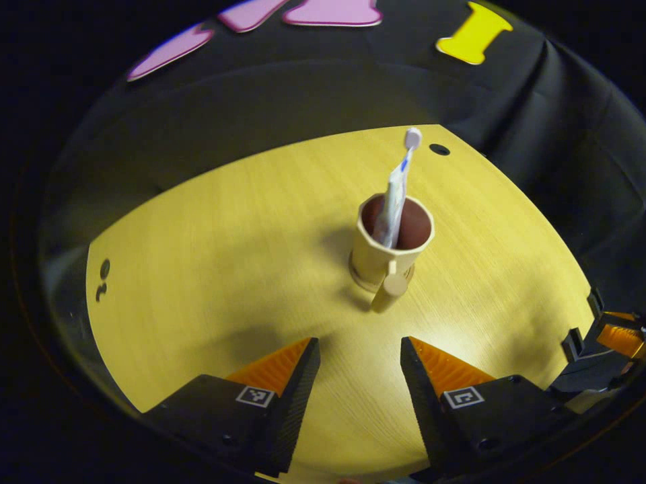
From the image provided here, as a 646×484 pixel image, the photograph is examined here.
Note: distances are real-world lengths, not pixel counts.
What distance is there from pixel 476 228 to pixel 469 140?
45.8 cm

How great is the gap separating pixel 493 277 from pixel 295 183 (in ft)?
1.25

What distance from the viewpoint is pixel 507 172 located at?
54.4 cm

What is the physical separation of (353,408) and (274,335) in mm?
144

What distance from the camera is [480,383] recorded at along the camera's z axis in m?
0.06

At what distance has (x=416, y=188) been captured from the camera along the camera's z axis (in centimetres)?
35.0

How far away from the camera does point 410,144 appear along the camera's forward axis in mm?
150

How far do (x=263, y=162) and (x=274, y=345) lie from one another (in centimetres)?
36.8

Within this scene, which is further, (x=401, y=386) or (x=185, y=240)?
(x=185, y=240)

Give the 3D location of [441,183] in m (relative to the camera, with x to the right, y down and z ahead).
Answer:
(0.224, -0.132, 0.357)

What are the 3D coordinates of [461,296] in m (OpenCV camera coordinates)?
(0.191, 0.087, 0.248)

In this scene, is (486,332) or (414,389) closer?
(414,389)

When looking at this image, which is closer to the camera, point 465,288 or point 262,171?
point 465,288

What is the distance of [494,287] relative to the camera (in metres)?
0.25

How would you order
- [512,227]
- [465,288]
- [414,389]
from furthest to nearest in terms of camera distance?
[512,227] > [465,288] > [414,389]

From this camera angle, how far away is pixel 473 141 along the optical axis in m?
0.52

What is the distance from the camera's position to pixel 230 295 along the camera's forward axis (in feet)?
0.89

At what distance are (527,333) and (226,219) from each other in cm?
54.9

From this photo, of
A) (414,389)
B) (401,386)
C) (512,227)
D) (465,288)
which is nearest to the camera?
(414,389)

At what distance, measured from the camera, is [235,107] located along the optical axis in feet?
0.89

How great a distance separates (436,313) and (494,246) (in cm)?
18.1

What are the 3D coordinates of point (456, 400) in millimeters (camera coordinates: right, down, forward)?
(49, 73, 51)

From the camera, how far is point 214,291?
275 mm
